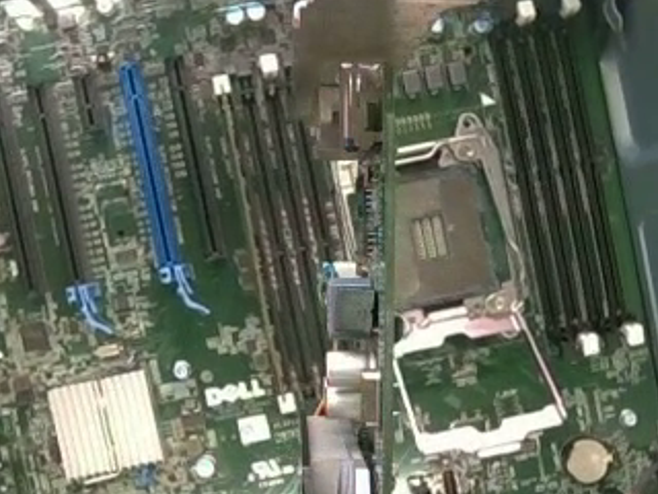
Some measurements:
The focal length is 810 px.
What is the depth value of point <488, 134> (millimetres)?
approximately 371 mm
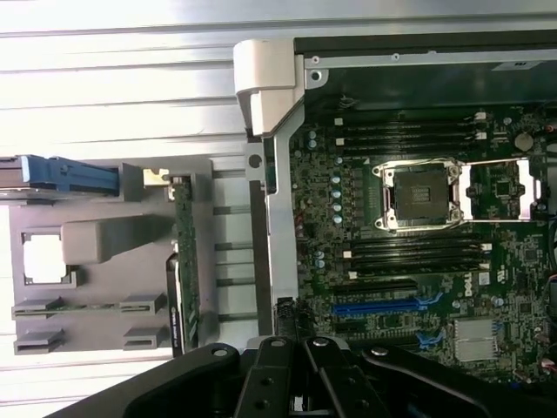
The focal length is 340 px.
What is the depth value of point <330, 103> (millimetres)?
approximately 320 mm
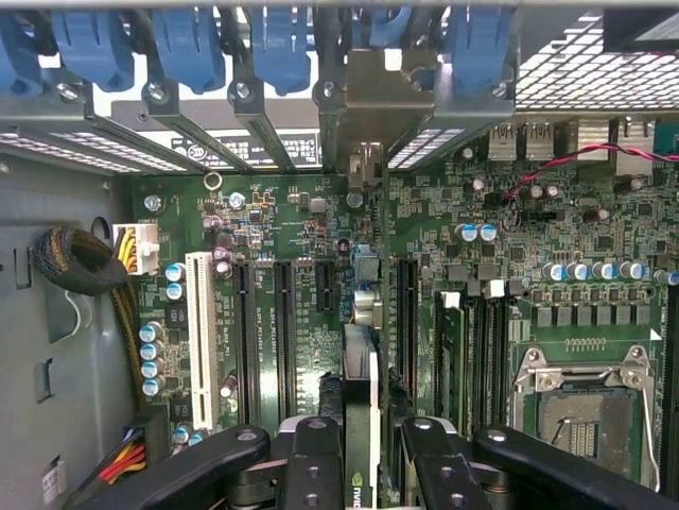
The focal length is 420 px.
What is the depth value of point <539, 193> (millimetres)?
approximately 201 mm
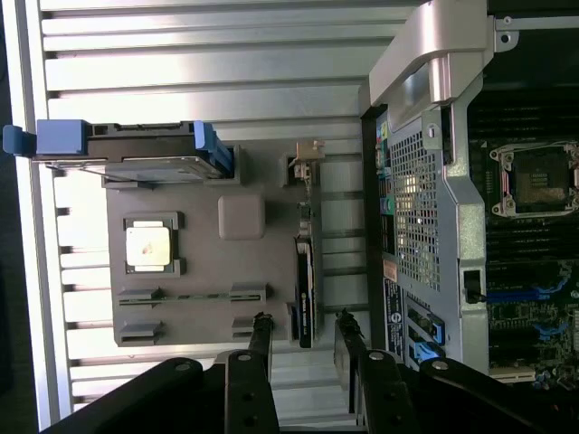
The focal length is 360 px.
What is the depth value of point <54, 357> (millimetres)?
approximately 374 mm
